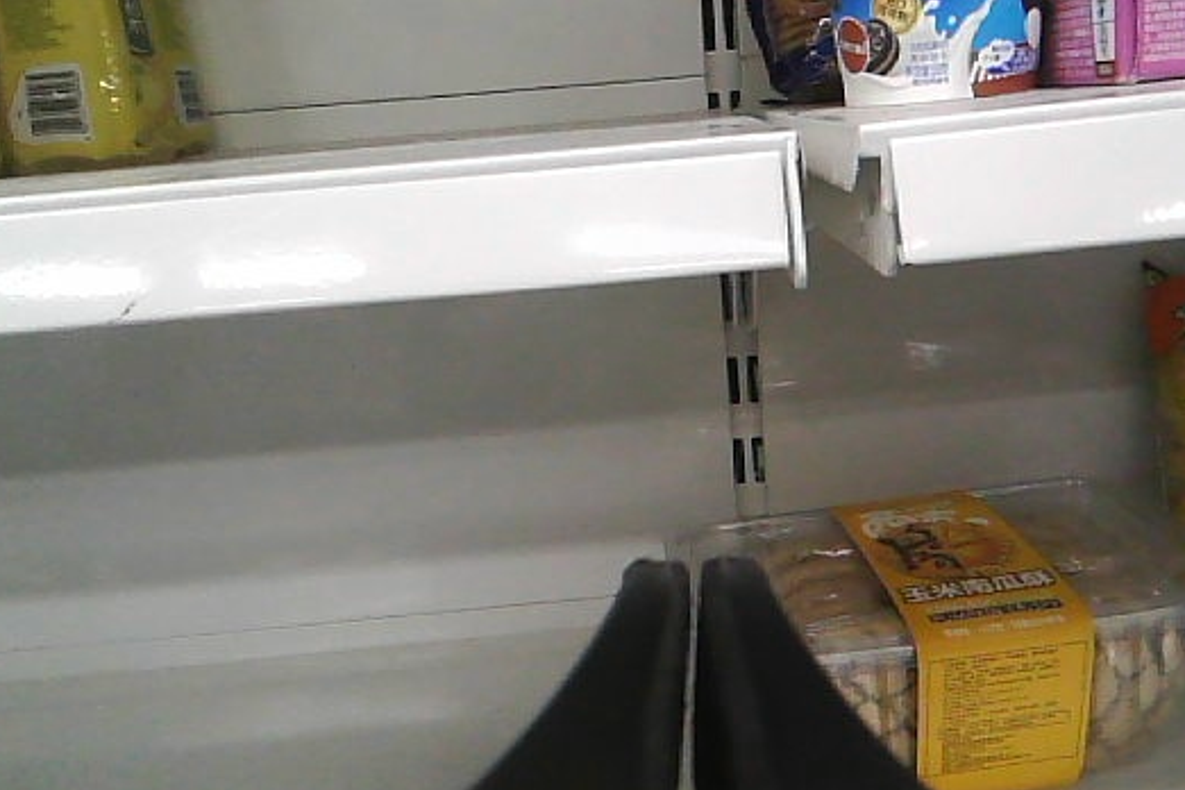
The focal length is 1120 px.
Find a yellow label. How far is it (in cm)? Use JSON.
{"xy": [1002, 629], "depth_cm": 45.7}
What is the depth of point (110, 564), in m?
0.67
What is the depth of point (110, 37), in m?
0.46
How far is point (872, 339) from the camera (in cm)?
65.1
